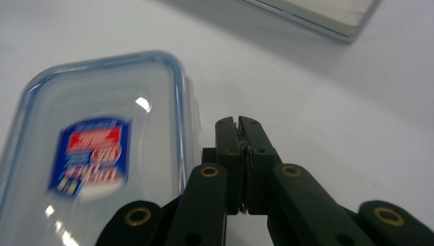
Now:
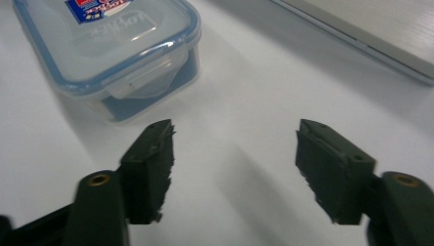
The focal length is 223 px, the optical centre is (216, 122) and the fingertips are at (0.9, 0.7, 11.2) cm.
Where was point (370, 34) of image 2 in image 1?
[293, 4]
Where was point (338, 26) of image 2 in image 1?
[265, 0]
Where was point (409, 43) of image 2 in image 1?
[325, 7]
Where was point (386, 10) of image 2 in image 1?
out of view
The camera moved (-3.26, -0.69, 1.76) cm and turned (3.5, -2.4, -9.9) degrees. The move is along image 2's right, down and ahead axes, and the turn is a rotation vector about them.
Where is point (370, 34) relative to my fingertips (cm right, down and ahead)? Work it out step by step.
In image 1: (293, 4)
Lens distortion: small
Without the rotation = (293, 4) rotated by (-3.5, 2.4, 9.9) degrees = (319, 34)
Shift in x = 319 − 370 = -51 px
Pixels from centre = 319 − 216 = 103 px
Depth = (focal length × move right − pixels from centre × move ahead) ÷ shift = (223 × (-3.26) − 103 × 1.76) ÷ (-51) = (-726.98 − 181.28) ÷ (-51) = -908.26 ÷ (-51) = 17.8 cm
Right of the camera = (x − centre x) × depth ÷ focal length = (370 − 216) × 17.8 ÷ 223 = 12.3 cm
Down from the camera = (y − centre y) × depth ÷ focal length = (34 − 122) × 17.8 ÷ 223 = -7.0 cm
From the fingertips = (right, down, depth) − fingertips = (12.3, -7.0, 17.8) − (0.9, 0.7, 11.2) = (11.4, -7.7, 6.6) cm
Between the fingers? no
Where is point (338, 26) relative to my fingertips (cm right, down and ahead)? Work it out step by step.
In image 1: (265, 0)
Lens distortion: small
Without the rotation = (265, 0) rotated by (-3.5, 2.4, 9.9) degrees = (292, 26)
Shift in x = 292 − 338 = -46 px
Pixels from centre = 292 − 216 = 76 px
Depth = (focal length × move right − pixels from centre × move ahead) ÷ shift = (223 × (-3.26) − 76 × 1.76) ÷ (-46) = (-726.98 − 133.76) ÷ (-46) = -860.74 ÷ (-46) = 18.7 cm
Right of the camera ≈ 10.3 cm
Down from the camera ≈ -8.2 cm
From the fingertips = (right, down, depth) − fingertips = (10.3, -8.2, 18.7) − (0.9, 0.7, 11.2) = (9.4, -8.9, 7.5) cm
Between the fingers? no
